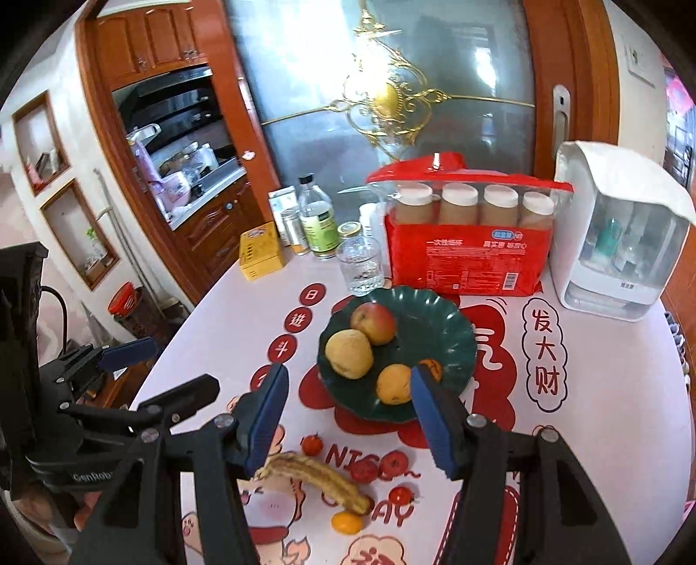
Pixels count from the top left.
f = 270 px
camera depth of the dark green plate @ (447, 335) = 39 cm.
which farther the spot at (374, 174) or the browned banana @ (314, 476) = The spot at (374, 174).
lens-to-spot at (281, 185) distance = 63 cm.
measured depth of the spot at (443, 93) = 36 cm.
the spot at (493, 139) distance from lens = 39 cm.
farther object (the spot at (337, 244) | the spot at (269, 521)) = The spot at (337, 244).
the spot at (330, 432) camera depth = 33 cm.
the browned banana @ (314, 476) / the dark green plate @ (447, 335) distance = 28 cm.
